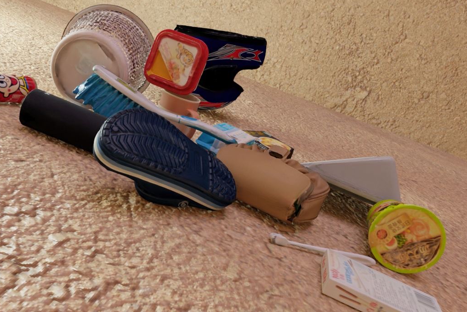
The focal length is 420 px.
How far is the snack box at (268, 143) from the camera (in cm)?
104.2
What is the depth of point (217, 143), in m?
0.882
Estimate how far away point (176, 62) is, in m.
0.826
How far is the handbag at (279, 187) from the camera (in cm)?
73.1
